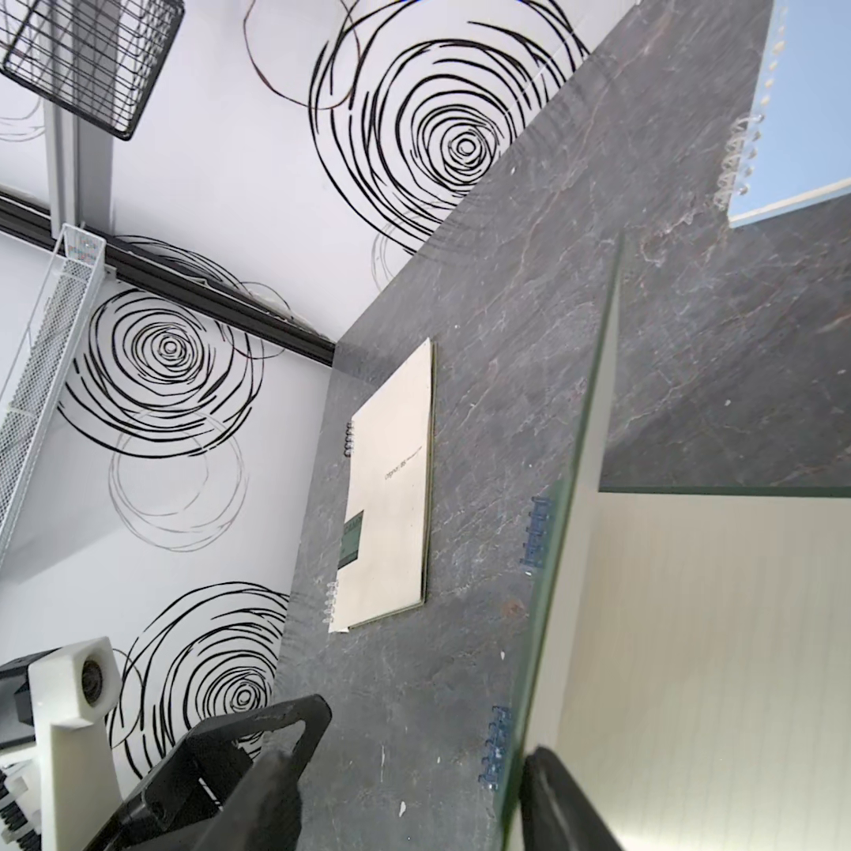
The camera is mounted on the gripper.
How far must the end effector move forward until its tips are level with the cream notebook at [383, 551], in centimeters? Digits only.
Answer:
37.5
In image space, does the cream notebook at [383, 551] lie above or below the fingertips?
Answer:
above
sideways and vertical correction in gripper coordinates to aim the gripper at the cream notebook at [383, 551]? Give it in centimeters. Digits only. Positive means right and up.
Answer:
[-2.7, -21.1]
